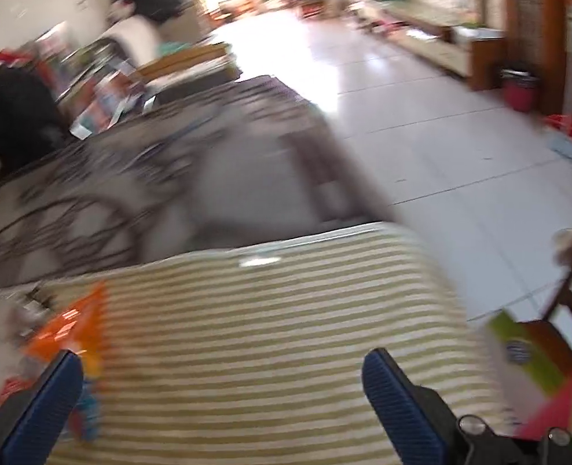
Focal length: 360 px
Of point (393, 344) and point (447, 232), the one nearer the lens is point (393, 344).
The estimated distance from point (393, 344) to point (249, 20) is 530 centimeters.
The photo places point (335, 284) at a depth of 27 centimeters.
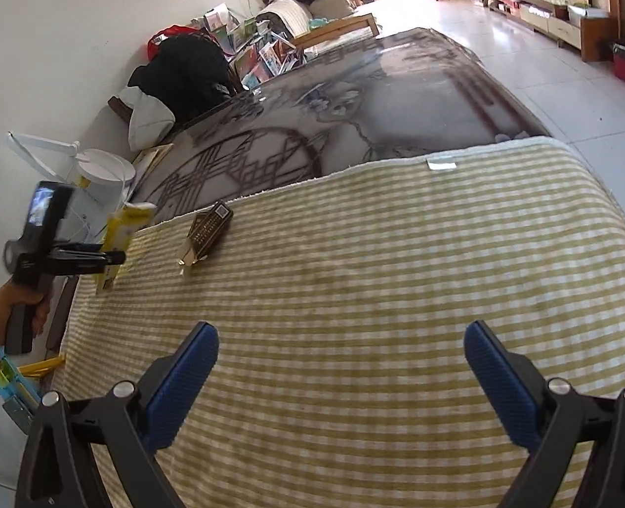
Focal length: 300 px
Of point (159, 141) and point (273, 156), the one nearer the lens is point (273, 156).
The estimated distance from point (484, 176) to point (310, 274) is 16 centimeters.
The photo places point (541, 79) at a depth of 127 centimeters.
